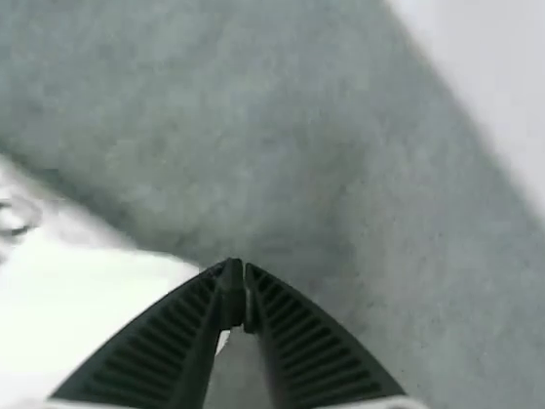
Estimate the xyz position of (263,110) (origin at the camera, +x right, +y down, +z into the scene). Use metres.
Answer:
(-0.004, -0.041, 0.191)

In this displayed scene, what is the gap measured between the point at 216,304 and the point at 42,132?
89mm

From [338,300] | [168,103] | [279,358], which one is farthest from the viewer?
[338,300]

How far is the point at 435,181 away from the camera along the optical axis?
24.1 centimetres

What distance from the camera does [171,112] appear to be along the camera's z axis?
6.77 inches

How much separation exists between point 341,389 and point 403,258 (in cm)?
15.3

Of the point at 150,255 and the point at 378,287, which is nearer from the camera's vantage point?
the point at 150,255

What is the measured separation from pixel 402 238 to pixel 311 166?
0.065 meters

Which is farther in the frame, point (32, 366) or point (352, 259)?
point (352, 259)

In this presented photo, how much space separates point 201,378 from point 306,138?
127mm

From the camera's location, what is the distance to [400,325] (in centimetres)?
22.6

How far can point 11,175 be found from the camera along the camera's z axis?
0.145 m

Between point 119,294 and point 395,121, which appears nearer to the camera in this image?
point 119,294

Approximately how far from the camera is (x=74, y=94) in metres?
0.155

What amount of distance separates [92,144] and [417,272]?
17.0 cm

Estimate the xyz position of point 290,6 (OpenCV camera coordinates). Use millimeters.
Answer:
(8, -90, 200)

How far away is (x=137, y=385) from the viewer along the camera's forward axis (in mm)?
83

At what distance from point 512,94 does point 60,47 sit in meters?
0.229

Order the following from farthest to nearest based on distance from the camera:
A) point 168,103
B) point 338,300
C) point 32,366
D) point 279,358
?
point 338,300 > point 168,103 > point 32,366 > point 279,358

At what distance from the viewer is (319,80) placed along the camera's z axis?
206mm

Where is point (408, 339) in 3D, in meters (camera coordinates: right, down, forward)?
(0.070, 0.069, 0.228)

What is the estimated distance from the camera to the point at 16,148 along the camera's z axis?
147 mm

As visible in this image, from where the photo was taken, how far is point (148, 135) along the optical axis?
167mm
